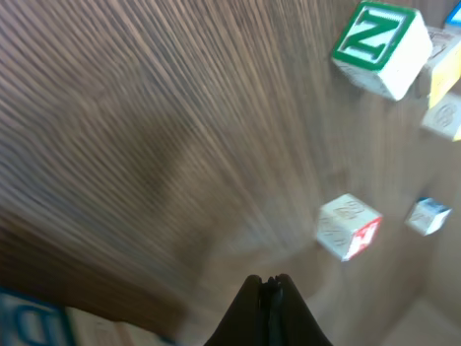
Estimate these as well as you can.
- What left-right shift would put the TCP in line with the plain-faced cube at (430,212)? I need it in m. Round it.
= 0.18 right
- Could you work out how far sideways the hand must move to line up with the pale wooden cube at (450,118)? I need it in m. Round it.
= 0.14 right
- Is the pale wooden cube at (450,118) still farther away than 0.12 metres along the line the tool tip is pointing?
= Yes
- How far does the TCP still need to travel forward to reach the level of the plain-faced cube at (430,212)? I need it in m. Round it. Number only.
= 0.24
